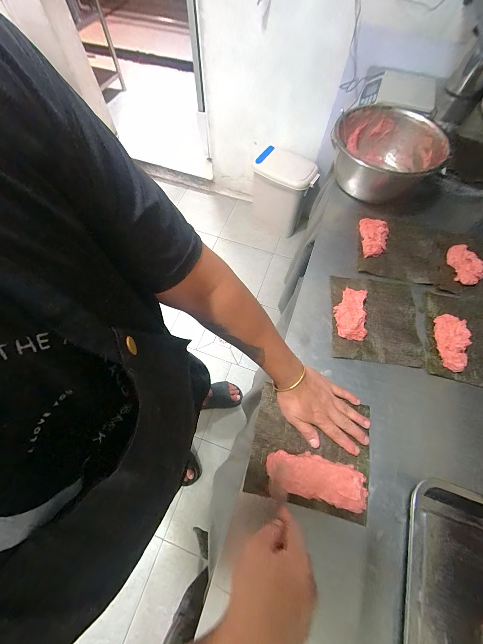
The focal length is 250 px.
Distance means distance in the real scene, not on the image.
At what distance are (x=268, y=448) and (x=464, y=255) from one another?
0.65m

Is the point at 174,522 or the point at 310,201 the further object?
the point at 310,201

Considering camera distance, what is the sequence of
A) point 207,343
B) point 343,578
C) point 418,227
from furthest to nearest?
point 207,343, point 418,227, point 343,578

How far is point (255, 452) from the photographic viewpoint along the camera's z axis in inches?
17.15

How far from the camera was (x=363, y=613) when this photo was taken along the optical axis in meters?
0.36

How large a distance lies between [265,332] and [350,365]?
235mm

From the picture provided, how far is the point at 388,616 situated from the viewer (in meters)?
0.35

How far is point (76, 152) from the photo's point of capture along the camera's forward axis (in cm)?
15.9

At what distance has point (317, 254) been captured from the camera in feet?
2.17

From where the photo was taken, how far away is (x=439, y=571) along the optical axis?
37.2cm

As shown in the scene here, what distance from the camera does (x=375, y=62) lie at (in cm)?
102.9

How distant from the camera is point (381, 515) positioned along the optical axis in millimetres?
406

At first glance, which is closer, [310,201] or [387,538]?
[387,538]

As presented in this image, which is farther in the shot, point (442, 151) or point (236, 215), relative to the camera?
point (236, 215)

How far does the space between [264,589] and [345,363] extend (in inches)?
14.62

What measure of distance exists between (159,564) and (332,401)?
1.07 metres

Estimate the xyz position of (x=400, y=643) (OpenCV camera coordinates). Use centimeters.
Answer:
(21.8, 44.2, 34.2)

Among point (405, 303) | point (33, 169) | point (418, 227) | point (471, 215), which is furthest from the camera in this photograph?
point (471, 215)

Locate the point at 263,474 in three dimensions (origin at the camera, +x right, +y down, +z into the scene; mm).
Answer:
(38, 256, 419)

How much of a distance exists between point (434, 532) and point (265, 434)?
0.963 feet

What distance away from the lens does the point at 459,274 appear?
58.8 cm

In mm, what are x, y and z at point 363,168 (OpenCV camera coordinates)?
(299, -376, 610)

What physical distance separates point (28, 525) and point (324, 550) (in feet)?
1.41
